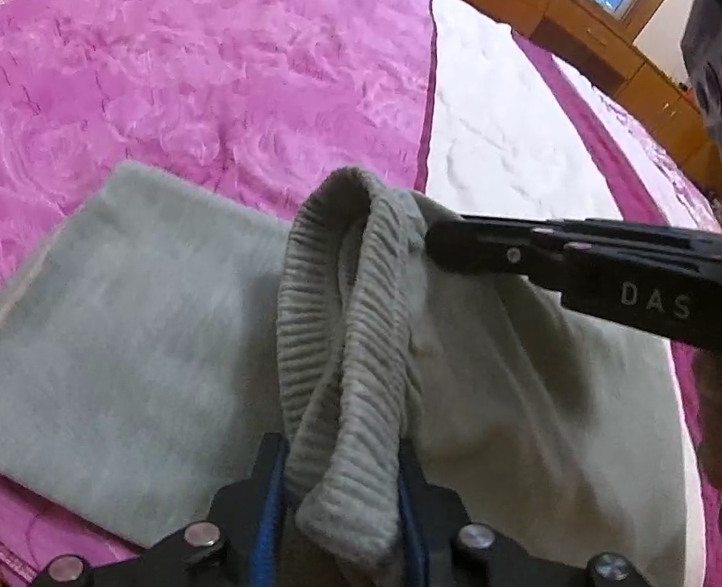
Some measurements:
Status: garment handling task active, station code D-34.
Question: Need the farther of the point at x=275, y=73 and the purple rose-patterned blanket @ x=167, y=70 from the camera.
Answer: It's the point at x=275, y=73.

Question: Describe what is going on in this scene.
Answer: A gray-green garment with a ribbed band lies on a pink and white quilted cover. Black gripper jaws are around the ribbed part at the bottom, and another black gripper marked with letters reaches in from the right. Wooden furniture is visible in the top right corner.

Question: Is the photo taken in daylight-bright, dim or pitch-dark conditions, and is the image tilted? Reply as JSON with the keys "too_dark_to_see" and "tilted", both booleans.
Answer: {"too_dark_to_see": false, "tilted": true}

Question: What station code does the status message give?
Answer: The station code is D-34.

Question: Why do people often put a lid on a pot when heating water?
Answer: A lid keeps the heat in, so the water boils faster.

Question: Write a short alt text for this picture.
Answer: Two black grippers handling a ribbed garment

